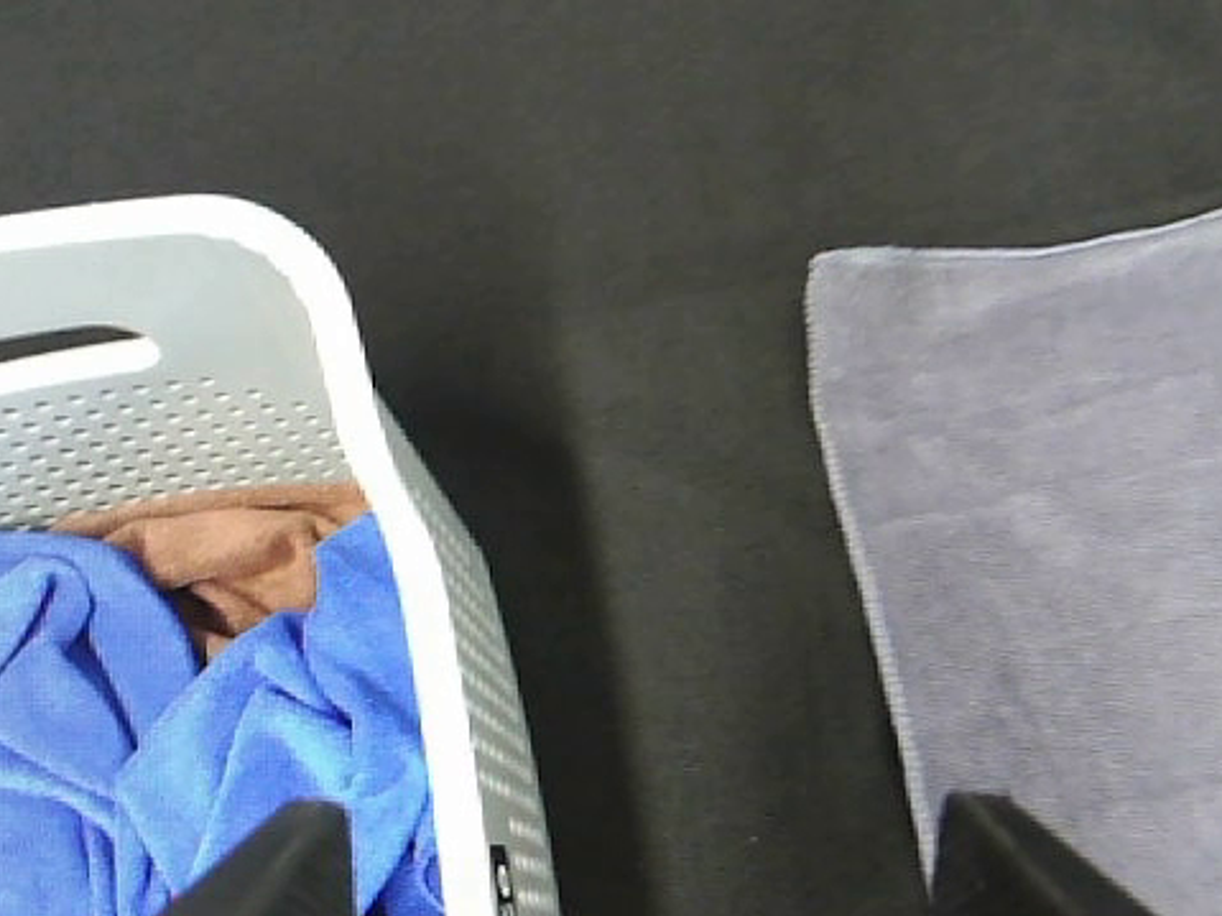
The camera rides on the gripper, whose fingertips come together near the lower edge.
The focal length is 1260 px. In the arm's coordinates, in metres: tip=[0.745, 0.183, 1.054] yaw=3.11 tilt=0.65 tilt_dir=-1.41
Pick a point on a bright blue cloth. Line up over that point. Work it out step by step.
Bright blue cloth: pixel (59, 769)
Where the gripper would land: (748, 902)
Gap right in the picture ≈ -0.210 m
Gap up in the picture ≈ 0.038 m
Picture right, in the arm's axes = (cos(yaw), sin(yaw)) = (cos(3.11), sin(3.11)) = (-1.000, 0.032)
Picture up, in the arm's axes = (-sin(yaw), cos(yaw)) = (-0.032, -1.000)
Move = gap right × picture right + gap up × picture up = -0.210 × (-1.000, 0.032) + 0.038 × (-0.032, -1.000) = (0.209, -0.045) m
Target = tip + move = (0.745, 0.183) + (0.209, -0.045) = (0.954, 0.138) m
Distance to move = √(0.209² + (-0.045)²) = 0.214 m
Lined up before the move (within 0.02 m)? 0.214 ≥ 0.02, so no
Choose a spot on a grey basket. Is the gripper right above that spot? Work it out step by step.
Grey basket: pixel (468, 741)
Where the gripper would land: (748, 902)
Gap right in the picture ≈ -0.062 m
Gap up in the picture ≈ 0.036 m
Picture right, in the arm's axes = (cos(yaw), sin(yaw)) = (cos(3.11), sin(3.11)) = (-1.000, 0.032)
Picture up, in the arm's axes = (-sin(yaw), cos(yaw)) = (-0.032, -1.000)
Move = gap right × picture right + gap up × picture up = -0.062 × (-1.000, 0.032) + 0.036 × (-0.032, -1.000) = (0.061, -0.038) m
Target = tip + move = (0.745, 0.183) + (0.061, -0.038) = (0.806, 0.145) m
Distance to move = √(0.061² + (-0.038)²) = 0.072 m
Lined up (within 0.02 m)? 0.072 ≥ 0.02, so no
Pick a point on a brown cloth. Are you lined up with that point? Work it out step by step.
Brown cloth: pixel (248, 547)
Where the gripper would land: (748, 902)
Gap right in the picture ≈ -0.172 m
Gap up in the picture ≈ 0.119 m
Picture right, in the arm's axes = (cos(yaw), sin(yaw)) = (cos(3.11), sin(3.11)) = (-1.000, 0.032)
Picture up, in the arm's axes = (-sin(yaw), cos(yaw)) = (-0.032, -1.000)
Move = gap right × picture right + gap up × picture up = -0.172 × (-1.000, 0.032) + 0.119 × (-0.032, -1.000) = (0.168, -0.125) m
Target = tip + move = (0.745, 0.183) + (0.168, -0.125) = (0.913, 0.058) m
Distance to move = √(0.168² + (-0.125)²) = 0.209 m
Lined up (within 0.02 m)? 0.209 ≥ 0.02, so no
